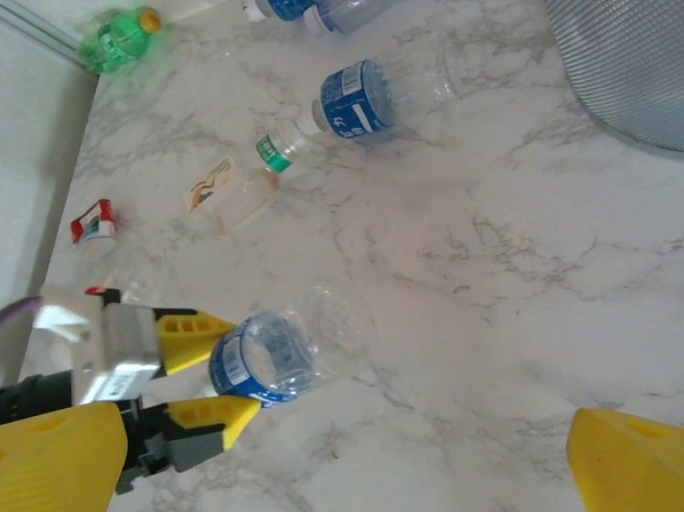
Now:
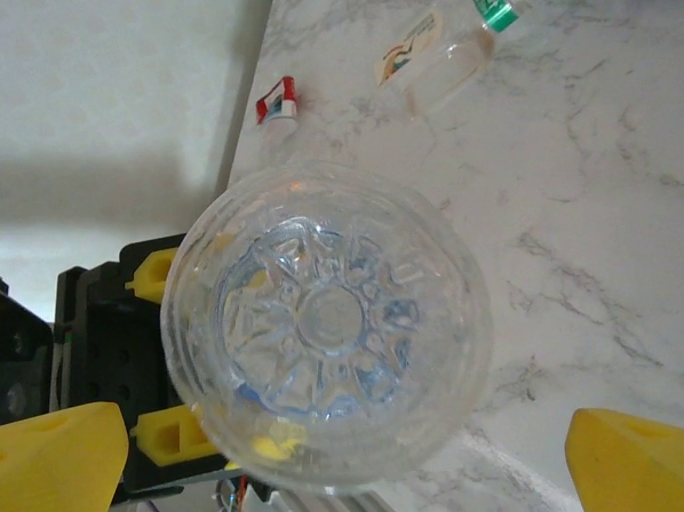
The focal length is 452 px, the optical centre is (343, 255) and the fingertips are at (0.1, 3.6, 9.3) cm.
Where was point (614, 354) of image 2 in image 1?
[385, 407]
